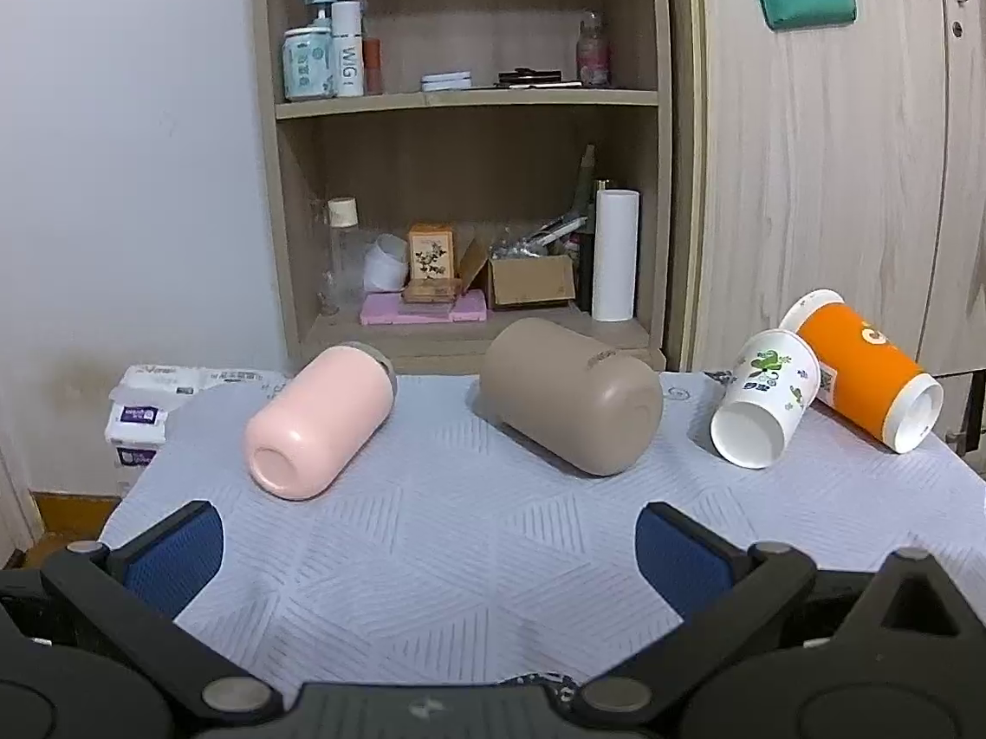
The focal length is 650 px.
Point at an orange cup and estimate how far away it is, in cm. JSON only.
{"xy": [862, 379], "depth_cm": 39.0}
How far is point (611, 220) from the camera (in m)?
0.816
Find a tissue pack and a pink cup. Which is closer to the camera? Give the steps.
Tissue pack: pixel (145, 411), depth ≈ 95.1 cm
Pink cup: pixel (318, 421), depth ≈ 37.3 cm
Compare the depths: 37.3 < 95.1
Answer: pink cup
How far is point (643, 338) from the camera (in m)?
0.823
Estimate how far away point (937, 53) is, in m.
0.569
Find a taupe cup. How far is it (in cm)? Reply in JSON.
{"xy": [571, 394], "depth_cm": 36.9}
